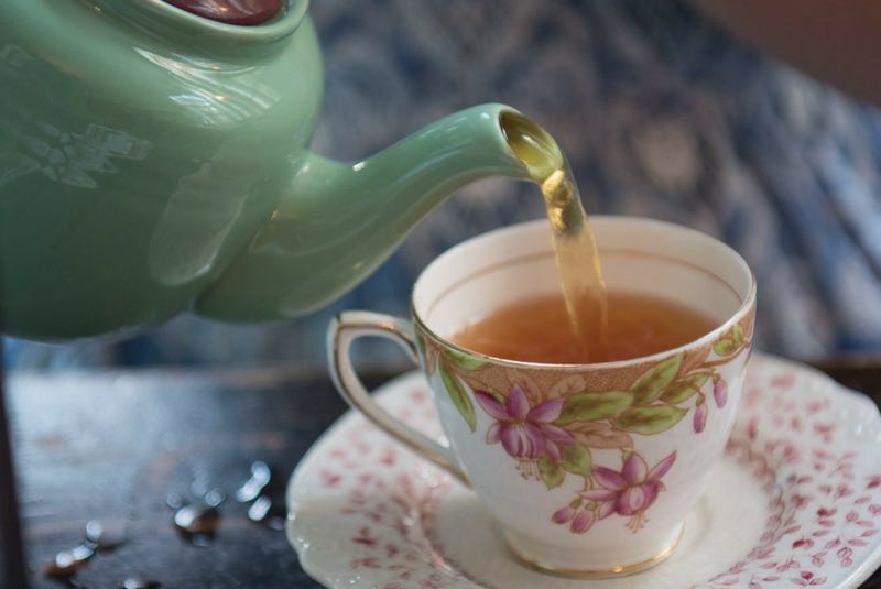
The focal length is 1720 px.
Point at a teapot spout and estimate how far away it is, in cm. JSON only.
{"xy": [357, 217], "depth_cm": 42.9}
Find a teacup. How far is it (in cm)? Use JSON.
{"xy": [573, 418], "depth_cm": 40.0}
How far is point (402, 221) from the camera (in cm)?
42.7
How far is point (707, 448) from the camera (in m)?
0.417
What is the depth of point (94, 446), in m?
0.507
